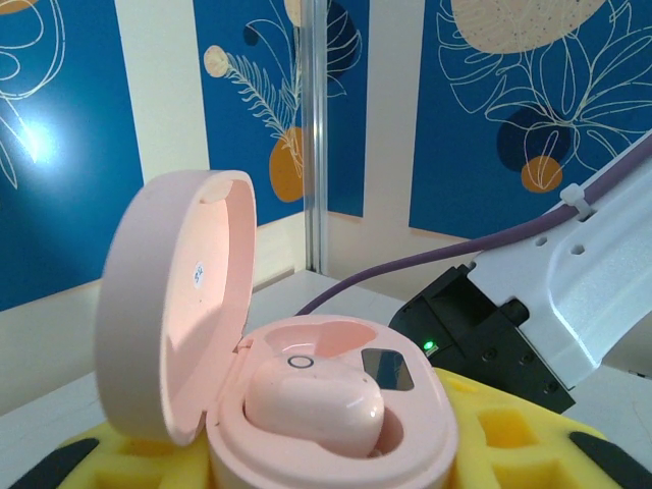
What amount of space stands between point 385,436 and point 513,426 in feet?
0.07

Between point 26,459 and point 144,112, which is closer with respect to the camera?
point 26,459

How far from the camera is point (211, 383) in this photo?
7.2 cm

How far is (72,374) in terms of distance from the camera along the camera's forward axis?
58.0 centimetres

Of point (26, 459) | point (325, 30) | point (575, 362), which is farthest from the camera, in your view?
point (325, 30)

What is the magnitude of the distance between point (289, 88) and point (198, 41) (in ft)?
0.73

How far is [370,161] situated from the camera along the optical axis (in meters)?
0.83

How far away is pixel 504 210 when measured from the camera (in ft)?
2.29

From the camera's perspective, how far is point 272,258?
2.901ft

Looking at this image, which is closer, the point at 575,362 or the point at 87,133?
the point at 575,362

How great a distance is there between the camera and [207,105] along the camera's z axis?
67.3 centimetres

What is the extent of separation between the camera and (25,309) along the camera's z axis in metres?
0.52

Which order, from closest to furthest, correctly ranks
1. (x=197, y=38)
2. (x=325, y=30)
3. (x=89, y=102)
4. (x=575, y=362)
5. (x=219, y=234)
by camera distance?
(x=219, y=234), (x=575, y=362), (x=89, y=102), (x=197, y=38), (x=325, y=30)

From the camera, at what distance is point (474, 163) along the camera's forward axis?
708 mm

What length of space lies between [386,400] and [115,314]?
4.3cm

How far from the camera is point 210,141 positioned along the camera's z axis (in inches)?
27.26

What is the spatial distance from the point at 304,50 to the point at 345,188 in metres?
0.30

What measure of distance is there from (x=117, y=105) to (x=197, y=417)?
0.61 m

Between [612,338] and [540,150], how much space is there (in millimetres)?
548

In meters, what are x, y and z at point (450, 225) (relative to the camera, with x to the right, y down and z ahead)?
(0.237, -0.035, 0.766)

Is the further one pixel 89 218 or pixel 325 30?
pixel 325 30

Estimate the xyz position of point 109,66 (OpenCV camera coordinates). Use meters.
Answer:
(-0.295, -0.241, 0.540)

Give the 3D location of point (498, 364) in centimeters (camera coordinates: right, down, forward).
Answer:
(7.3, 5.1, 16.9)
